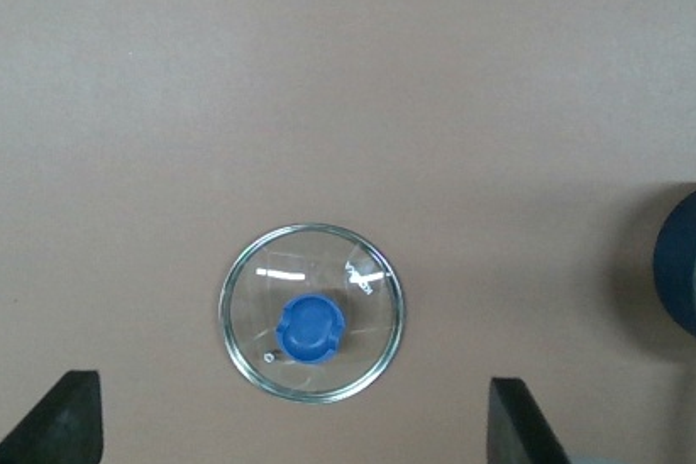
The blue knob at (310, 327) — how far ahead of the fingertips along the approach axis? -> approx. 384 millimeters
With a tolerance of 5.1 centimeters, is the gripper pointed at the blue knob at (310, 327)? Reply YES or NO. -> NO
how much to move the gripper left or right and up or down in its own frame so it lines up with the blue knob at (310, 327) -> 13 millimeters to the left, then 109 millimeters down
